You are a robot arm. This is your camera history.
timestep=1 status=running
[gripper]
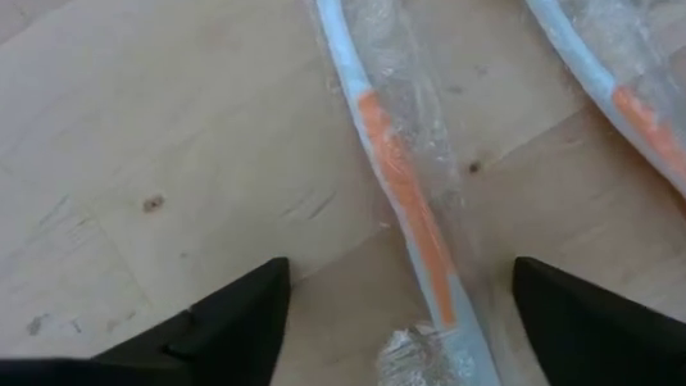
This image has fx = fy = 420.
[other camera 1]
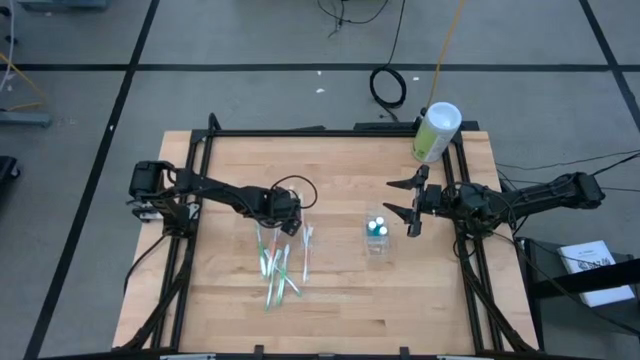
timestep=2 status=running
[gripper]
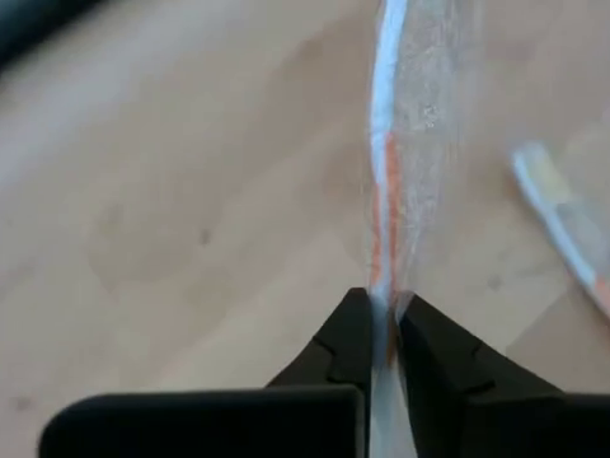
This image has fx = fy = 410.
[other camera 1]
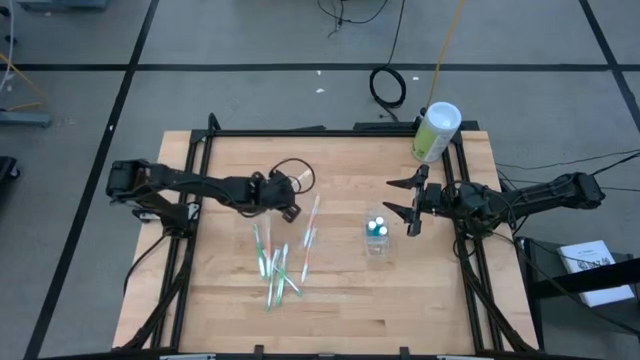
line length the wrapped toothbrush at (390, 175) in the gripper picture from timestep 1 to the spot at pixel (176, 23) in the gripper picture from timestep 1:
0.061m
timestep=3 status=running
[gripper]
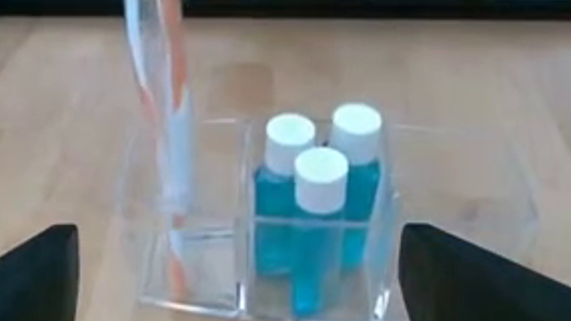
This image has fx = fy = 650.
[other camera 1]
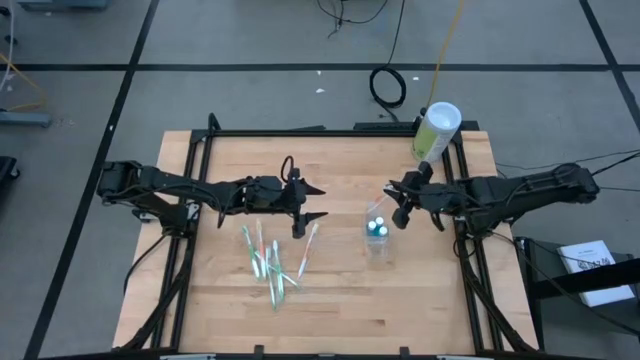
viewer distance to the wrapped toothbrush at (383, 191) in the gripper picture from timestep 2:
0.196m
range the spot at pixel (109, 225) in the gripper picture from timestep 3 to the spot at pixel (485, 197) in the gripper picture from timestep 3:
0.221m
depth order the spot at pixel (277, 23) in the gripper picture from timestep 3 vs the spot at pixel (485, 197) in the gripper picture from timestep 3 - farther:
the spot at pixel (277, 23) in the gripper picture from timestep 3
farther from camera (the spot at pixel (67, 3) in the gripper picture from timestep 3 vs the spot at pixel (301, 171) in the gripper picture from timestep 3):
the spot at pixel (67, 3) in the gripper picture from timestep 3
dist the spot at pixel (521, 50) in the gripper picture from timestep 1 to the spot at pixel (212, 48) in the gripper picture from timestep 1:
0.073m
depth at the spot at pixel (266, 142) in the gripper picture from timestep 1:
0.100m
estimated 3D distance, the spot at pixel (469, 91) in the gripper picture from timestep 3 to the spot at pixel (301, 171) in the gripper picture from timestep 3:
0.242m
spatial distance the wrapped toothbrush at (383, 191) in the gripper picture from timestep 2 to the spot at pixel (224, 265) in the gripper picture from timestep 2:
0.083m
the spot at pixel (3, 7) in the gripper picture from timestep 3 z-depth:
0.535m
